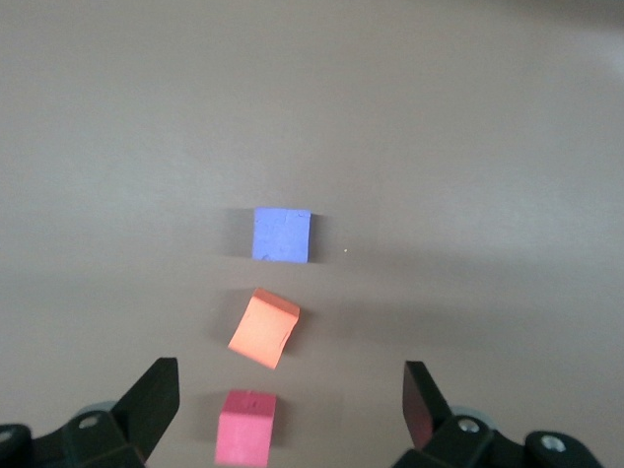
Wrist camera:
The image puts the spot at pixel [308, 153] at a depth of 48 cm.
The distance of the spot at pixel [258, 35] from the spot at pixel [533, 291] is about 48 cm.
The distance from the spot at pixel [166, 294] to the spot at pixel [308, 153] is 25 cm.
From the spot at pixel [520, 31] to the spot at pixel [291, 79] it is 30 cm.
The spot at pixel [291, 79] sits 47 cm from the camera.
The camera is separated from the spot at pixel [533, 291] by 49 cm.
